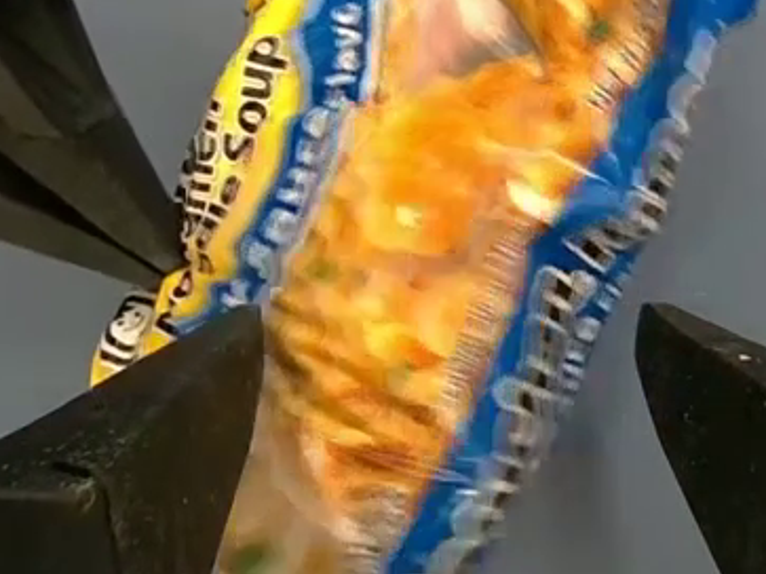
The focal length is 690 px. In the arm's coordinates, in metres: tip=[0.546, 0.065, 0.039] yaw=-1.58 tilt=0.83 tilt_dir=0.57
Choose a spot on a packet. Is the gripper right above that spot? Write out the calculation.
Packet: at (431, 165)
Going straight down, the gripper lands at: (465, 340)
Gap right in the image ≈ -0.001 m
Gap up in the image ≈ 0.026 m
Image right, in the arm's axes = (cos(yaw), sin(yaw)) = (cos(-1.58), sin(-1.58)) = (-0.009, -1.000)
Image up, in the arm's axes = (-sin(yaw), cos(yaw)) = (1.000, -0.009)
Move = gap right · image right + gap up · image up = -0.001 · (-0.009, -1.000) + 0.026 · (1.000, -0.009) = (0.026, 0.001) m
Goal = tip + move = (0.546, 0.065) + (0.026, 0.001) = (0.572, 0.066) m
Distance to move = √(0.026² + 0.001²) = 0.026 m
Lined up (within 0.02 m)? 0.026 ≥ 0.02, so no
